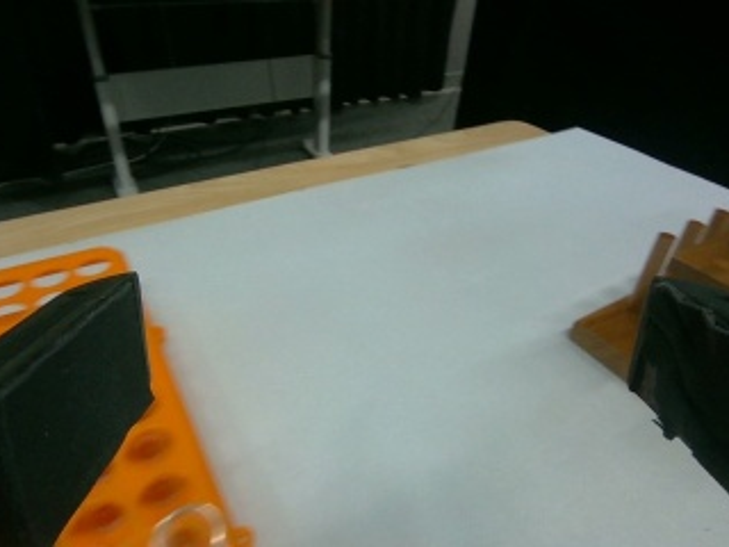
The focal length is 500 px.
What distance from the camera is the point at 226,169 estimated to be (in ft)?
6.16

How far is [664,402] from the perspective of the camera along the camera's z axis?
80 millimetres

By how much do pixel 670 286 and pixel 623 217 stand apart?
0.44 meters

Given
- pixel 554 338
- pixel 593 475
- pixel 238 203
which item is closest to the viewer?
pixel 593 475

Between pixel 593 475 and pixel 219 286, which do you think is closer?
pixel 593 475

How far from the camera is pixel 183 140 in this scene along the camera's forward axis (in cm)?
206.0

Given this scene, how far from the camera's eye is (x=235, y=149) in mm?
2031

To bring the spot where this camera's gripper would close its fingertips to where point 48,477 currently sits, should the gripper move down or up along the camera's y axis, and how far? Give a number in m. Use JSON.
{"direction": "down", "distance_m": 0.018}

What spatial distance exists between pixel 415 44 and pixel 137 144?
1.42 meters

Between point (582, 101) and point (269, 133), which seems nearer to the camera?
point (582, 101)

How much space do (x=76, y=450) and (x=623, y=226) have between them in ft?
1.56

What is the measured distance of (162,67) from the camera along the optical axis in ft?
5.84

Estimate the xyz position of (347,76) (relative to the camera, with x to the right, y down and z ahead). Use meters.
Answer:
(-0.085, -0.943, 2.365)

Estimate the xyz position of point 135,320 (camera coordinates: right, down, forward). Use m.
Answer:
(-0.038, 0.008, 0.080)

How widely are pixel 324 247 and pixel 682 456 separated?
264 millimetres

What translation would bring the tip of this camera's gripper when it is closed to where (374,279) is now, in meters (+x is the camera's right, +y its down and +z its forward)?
(0.003, -0.003, 0.252)

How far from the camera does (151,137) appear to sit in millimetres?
2047

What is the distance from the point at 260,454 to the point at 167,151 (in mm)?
1974

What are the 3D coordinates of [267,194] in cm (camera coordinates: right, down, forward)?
(-9.8, -7.9, 49.6)

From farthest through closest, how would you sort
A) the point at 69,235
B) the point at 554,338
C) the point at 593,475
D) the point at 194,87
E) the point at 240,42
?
the point at 240,42 → the point at 194,87 → the point at 69,235 → the point at 554,338 → the point at 593,475

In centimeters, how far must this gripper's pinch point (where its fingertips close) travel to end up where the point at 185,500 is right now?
11.8

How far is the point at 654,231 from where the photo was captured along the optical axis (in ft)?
1.48

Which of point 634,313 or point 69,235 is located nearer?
point 634,313

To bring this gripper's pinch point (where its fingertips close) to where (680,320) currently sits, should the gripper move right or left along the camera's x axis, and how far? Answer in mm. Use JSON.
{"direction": "right", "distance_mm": 43}

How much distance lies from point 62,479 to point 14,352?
0.02 m

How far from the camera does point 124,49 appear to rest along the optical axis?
167.4 centimetres

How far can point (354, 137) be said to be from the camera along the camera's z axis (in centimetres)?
220.4
